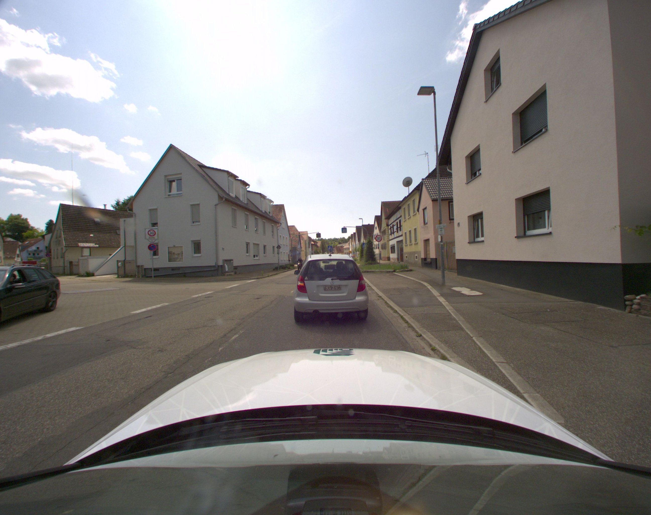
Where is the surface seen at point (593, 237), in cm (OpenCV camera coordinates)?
(594, -42, 550)

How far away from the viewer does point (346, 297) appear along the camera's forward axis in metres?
5.50

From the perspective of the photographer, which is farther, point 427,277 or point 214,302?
point 427,277

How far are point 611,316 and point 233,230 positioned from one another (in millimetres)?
22982

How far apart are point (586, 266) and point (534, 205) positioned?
102 inches

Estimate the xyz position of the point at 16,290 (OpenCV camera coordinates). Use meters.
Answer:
(-7.54, 0.82, 5.85)

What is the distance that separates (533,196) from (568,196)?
161 cm

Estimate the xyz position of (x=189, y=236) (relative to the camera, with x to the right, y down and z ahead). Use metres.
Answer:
(-11.90, -1.64, 20.62)

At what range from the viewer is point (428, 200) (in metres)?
19.3

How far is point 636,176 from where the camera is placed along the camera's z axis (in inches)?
196

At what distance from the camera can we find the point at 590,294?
5608 mm

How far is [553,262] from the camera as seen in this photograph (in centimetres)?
665

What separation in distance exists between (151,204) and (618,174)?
2742cm

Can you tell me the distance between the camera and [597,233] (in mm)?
5399

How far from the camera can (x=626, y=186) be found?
4993 mm

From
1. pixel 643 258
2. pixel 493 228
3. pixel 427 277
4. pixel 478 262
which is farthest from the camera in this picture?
pixel 427 277

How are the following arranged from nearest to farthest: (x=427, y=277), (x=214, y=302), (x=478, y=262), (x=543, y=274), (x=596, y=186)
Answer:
(x=596, y=186) → (x=543, y=274) → (x=214, y=302) → (x=478, y=262) → (x=427, y=277)

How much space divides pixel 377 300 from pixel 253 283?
372 inches

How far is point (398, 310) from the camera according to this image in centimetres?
658

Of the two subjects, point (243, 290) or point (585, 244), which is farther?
point (243, 290)

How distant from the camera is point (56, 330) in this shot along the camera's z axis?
18.1 feet

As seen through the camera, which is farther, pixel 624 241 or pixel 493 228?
pixel 493 228

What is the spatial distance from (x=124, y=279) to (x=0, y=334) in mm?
19838
